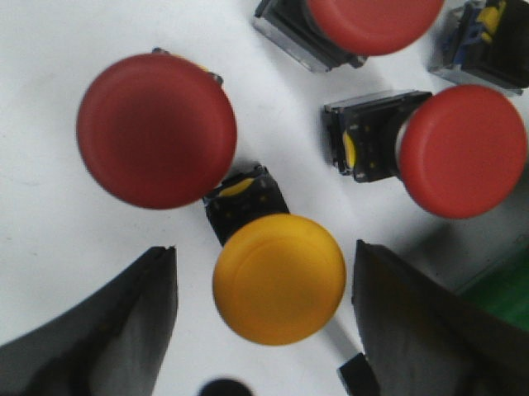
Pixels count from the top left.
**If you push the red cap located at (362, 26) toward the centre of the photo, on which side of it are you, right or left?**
right

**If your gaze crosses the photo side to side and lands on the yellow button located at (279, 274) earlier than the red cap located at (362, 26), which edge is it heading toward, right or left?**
right

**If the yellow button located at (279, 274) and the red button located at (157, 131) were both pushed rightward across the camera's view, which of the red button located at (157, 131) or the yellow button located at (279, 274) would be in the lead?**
the yellow button

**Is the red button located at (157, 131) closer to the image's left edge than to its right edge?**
yes

